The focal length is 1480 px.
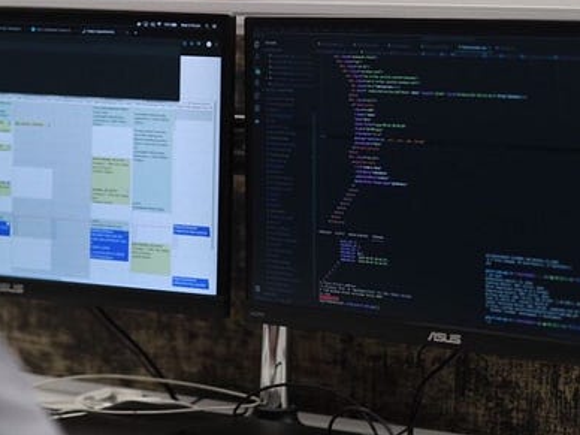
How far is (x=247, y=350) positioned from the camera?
5.29 ft

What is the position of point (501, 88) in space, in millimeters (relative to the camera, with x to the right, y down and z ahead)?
(184, -112, 1287)

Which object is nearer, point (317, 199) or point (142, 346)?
point (317, 199)

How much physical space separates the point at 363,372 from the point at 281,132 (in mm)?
307

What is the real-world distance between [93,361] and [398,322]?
0.47 meters

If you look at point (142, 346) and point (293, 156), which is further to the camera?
point (142, 346)

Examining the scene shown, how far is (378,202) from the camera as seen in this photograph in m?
1.36

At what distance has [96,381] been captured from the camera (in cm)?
170

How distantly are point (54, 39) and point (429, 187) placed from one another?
41cm

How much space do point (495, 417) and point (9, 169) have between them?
55 cm

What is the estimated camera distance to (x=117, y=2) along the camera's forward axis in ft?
4.96

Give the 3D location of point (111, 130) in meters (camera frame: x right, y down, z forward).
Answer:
(-0.18, -0.09, 1.45)

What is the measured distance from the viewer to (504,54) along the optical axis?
128cm

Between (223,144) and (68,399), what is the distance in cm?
39

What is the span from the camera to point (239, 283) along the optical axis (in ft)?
5.26

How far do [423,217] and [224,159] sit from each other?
0.21 metres

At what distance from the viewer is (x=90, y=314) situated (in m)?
1.70

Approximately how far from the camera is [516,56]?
1.28 metres

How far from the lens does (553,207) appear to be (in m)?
1.28

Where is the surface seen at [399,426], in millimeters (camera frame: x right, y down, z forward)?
(113, 215, 1543)

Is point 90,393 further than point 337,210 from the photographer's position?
Yes
